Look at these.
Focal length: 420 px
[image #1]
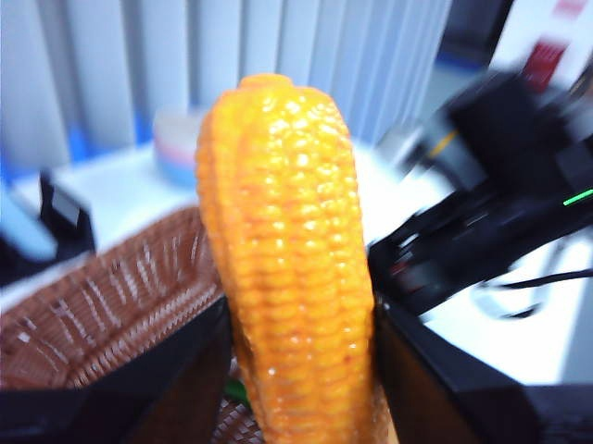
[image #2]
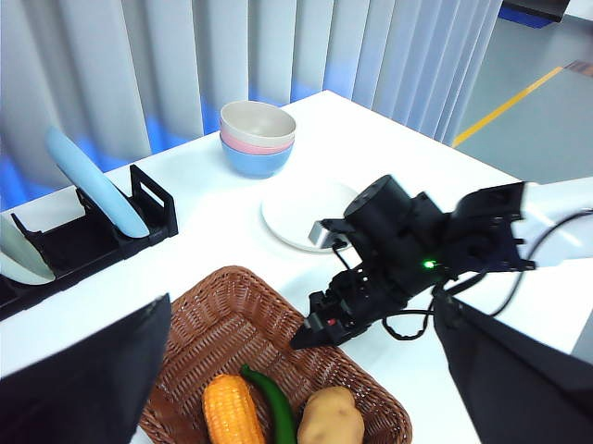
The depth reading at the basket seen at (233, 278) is 56 cm.
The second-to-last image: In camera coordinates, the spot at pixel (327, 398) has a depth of 12 cm.
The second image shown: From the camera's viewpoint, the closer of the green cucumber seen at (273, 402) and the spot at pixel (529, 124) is the green cucumber seen at (273, 402).
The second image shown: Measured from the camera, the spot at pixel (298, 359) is 53 cm away.
